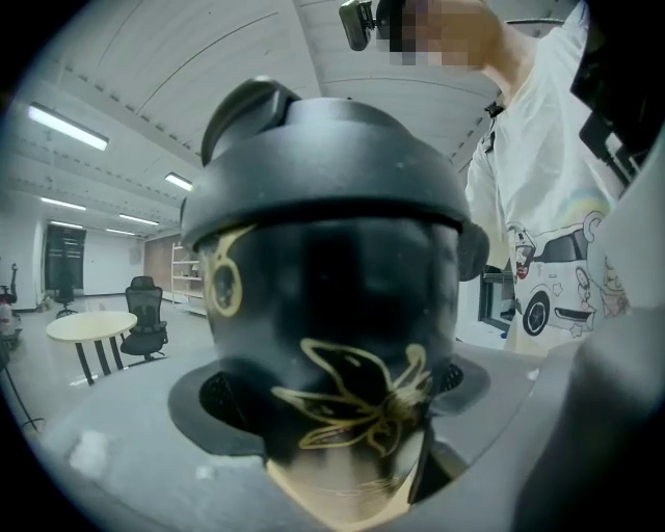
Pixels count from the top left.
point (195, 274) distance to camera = 3.17 metres
